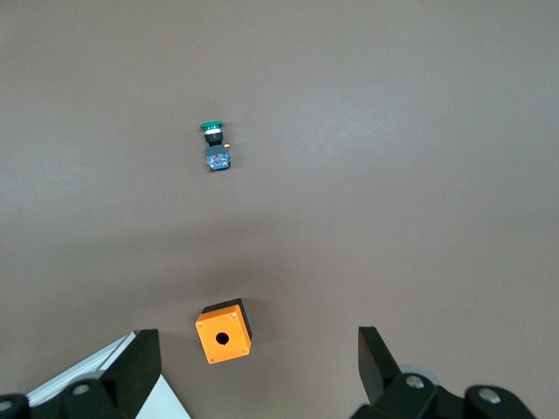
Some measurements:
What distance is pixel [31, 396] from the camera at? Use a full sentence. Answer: The distance between the lens and pixel [31, 396] is 59.0 centimetres.
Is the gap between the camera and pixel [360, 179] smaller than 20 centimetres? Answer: No
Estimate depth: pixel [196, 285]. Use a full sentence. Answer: Pixel [196, 285] sits 61.5 centimetres from the camera.
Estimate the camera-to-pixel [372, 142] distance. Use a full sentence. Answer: From where the picture was taken, pixel [372, 142] is about 58.0 centimetres away.
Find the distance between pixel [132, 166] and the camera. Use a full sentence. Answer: Relative to the camera, pixel [132, 166] sits at a depth of 58.7 centimetres.
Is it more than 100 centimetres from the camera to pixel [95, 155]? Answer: No
